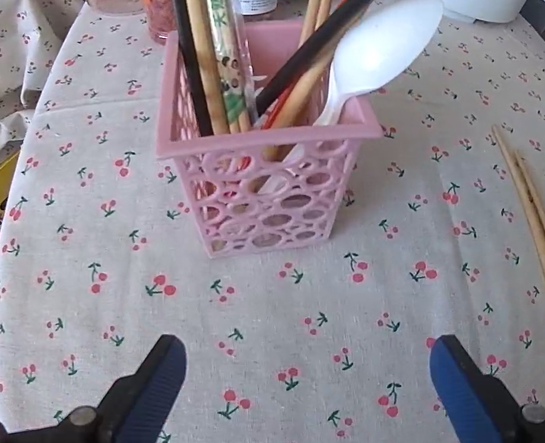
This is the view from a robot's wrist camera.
The estimated distance from the point at column 139, row 262 to the pink plastic basket at pixel column 263, row 169 is 10.6cm.
Looking through the camera, the smooth white spoon at pixel column 376, row 44 is about 11.2cm away.
The range offset of the point at column 22, row 187 beyond the pink plastic basket at pixel column 263, row 169 is 8.1cm.
Judging by eye, the point at column 535, row 86 is 30.1cm from the camera.
The distance from the camera to the point at column 382, row 391 is 17.0cm.
The point at column 139, row 262 is at a depth of 20.0cm.
Seen from the camera, the point at column 342, row 138 lies at a depth of 12.0cm.
